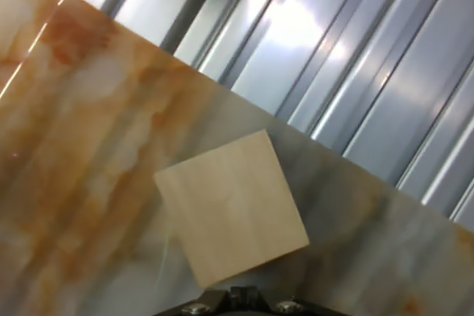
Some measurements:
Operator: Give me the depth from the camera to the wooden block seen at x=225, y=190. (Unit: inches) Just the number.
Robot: 9.1
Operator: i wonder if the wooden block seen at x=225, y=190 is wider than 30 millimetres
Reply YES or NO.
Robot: YES
